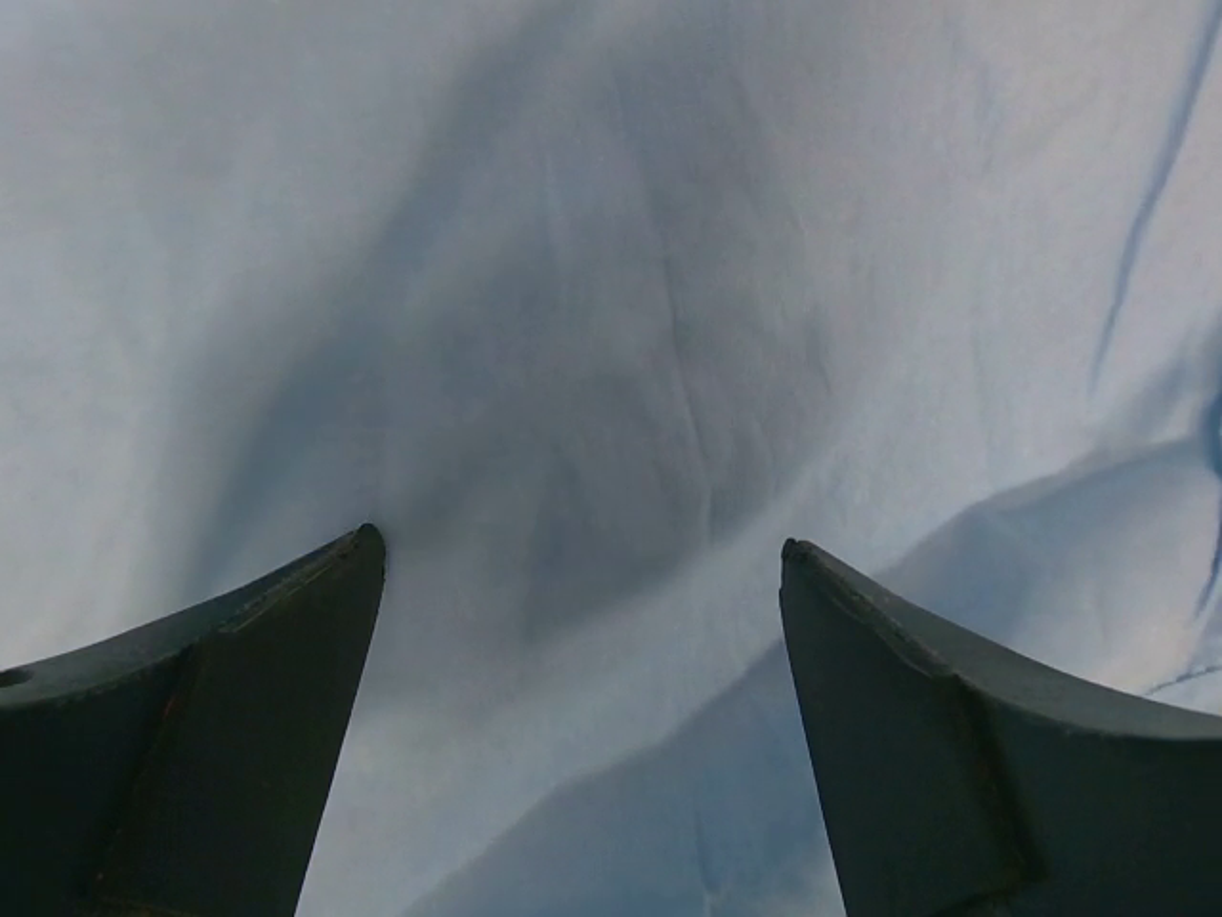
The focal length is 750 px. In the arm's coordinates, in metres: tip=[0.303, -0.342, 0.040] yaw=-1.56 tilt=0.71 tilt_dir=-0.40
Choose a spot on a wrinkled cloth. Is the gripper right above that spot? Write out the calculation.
Wrinkled cloth: at (613, 297)
Spot straight below the gripper: (553, 522)
Error right in the picture ~ 0.013 m
Error up in the picture ~ 0.049 m
Picture right, in the arm's axes = (cos(yaw), sin(yaw)) = (cos(-1.56), sin(-1.56)) = (0.011, -1.000)
Picture up, in the arm's axes = (-sin(yaw), cos(yaw)) = (1.000, 0.011)
Move = error right * picture right + error up * picture up = 0.013 * (0.011, -1.000) + 0.049 * (1.000, 0.011) = (0.049, -0.012) m
Target = tip + move = (0.303, -0.342) + (0.049, -0.012) = (0.352, -0.354) m
Length of the move = sqrt(0.049**2 + (-0.012)**2) = 0.050 m
Lined up (within 0.02 m)? 0.050 >= 0.02, so no
